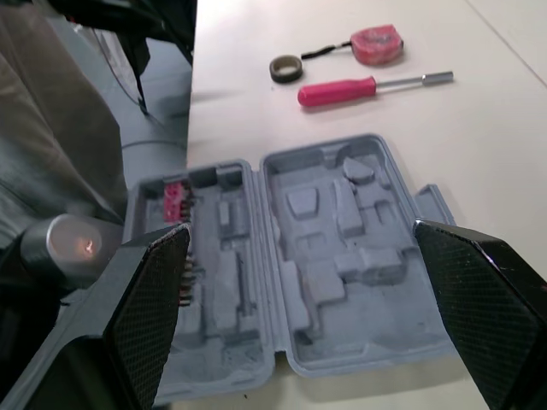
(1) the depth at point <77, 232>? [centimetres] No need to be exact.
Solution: 35 centimetres
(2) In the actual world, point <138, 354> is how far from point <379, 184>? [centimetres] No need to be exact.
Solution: 27 centimetres
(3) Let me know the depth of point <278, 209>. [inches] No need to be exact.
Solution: 12 inches
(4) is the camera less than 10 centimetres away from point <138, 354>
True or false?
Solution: true
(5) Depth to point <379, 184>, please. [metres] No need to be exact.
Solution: 0.30 metres
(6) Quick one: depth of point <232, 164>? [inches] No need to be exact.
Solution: 13 inches
